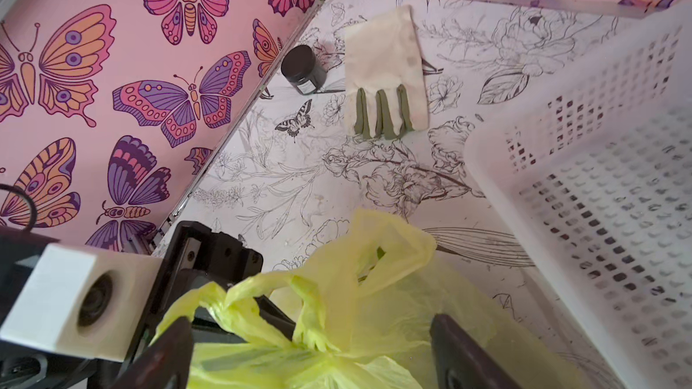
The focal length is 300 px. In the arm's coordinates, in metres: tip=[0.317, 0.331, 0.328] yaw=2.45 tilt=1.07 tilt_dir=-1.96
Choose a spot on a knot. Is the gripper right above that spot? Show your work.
Knot: at (324, 347)
Spot straight below the gripper: (446, 347)
Offset right in the image ≈ -0.018 m
Offset up in the image ≈ -0.003 m
Image right, in the arm's axes = (cos(yaw), sin(yaw)) = (cos(2.45), sin(2.45)) = (-0.770, 0.638)
Image up, in the arm's axes = (-sin(yaw), cos(yaw)) = (-0.638, -0.770)
Move = offset right * image right + offset up * image up = -0.018 * (-0.770, 0.638) + (-0.003) * (-0.638, -0.770) = (0.016, -0.009) m
Goal = tip + move = (0.317, 0.331) + (0.016, -0.009) = (0.333, 0.322) m
Length of the move = sqrt(0.016^2 + (-0.009)^2) = 0.018 m
Lined up (within 0.02 m)? 0.018 < 0.02, so yes
